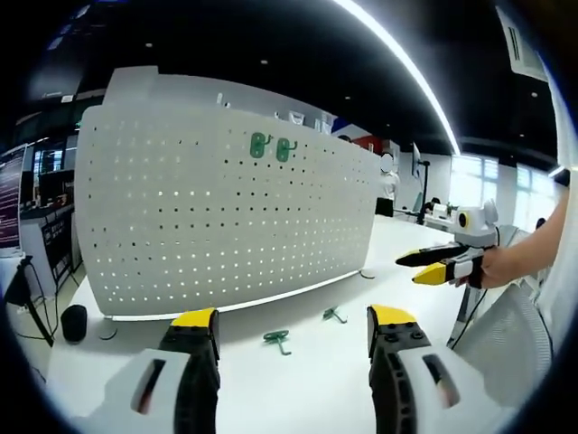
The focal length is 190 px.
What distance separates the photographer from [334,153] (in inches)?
15.96

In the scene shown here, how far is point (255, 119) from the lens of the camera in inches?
11.35

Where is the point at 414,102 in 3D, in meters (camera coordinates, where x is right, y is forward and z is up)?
(2.255, 2.446, 2.150)

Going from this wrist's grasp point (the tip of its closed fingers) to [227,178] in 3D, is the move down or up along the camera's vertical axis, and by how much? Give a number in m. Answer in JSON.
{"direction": "up", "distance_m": 0.118}

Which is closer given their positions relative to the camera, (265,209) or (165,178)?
(165,178)

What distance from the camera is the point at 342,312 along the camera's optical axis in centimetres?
37.2

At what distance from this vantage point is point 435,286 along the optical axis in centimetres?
46.6

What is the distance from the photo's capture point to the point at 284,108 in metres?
2.867

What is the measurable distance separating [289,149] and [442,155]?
6.238 meters

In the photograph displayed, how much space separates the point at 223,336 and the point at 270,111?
3.191 m

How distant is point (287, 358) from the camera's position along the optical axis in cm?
24.2

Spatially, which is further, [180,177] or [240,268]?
[240,268]

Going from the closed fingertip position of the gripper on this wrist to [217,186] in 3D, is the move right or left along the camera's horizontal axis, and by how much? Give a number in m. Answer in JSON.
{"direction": "left", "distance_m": 0.115}

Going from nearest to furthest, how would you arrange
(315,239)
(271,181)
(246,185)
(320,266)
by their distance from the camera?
1. (246,185)
2. (271,181)
3. (315,239)
4. (320,266)

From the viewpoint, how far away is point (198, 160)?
10.09 inches

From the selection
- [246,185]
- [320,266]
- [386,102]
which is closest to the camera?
[246,185]

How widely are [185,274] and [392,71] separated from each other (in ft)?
10.404

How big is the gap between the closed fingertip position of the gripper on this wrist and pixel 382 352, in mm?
77

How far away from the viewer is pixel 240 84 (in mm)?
2375

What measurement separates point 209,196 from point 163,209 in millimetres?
78

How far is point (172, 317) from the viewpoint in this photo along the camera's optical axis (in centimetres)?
27.5

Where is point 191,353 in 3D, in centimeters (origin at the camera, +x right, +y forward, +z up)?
(-4.0, 5.4, -5.3)

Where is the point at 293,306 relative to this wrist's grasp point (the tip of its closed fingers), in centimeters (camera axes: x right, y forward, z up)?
(0.6, 26.3, -13.5)

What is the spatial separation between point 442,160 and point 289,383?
6.386 metres

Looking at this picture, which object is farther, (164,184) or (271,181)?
(271,181)

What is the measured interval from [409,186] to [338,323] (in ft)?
18.050

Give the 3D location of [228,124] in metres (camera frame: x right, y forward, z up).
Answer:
(-0.100, 0.267, 0.153)
